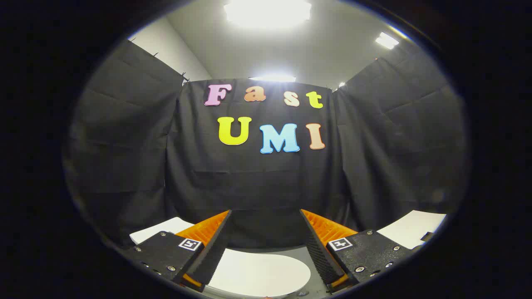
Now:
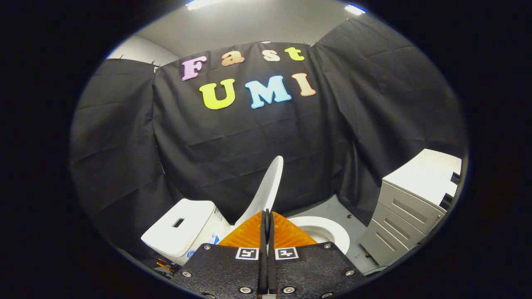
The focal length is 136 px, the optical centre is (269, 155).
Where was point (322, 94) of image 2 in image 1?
[331, 149]
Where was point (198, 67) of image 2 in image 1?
[222, 95]
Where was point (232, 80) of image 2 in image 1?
[249, 119]
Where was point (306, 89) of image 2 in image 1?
[316, 141]
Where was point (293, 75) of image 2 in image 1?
[307, 125]
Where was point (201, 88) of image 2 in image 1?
[219, 119]
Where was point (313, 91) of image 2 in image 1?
[322, 145]
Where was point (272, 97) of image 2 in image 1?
[282, 145]
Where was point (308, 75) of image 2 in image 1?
[321, 127]
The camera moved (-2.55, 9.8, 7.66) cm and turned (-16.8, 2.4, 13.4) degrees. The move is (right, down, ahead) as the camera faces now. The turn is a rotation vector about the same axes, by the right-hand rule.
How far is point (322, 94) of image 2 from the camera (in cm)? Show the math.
In image 1: (331, 149)
Lens distortion: too large to triangulate
Estimated depth: about 117.0 cm
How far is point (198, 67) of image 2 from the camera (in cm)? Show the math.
In image 1: (222, 95)
Lens distortion: too large to triangulate
Estimated depth: about 98.6 cm
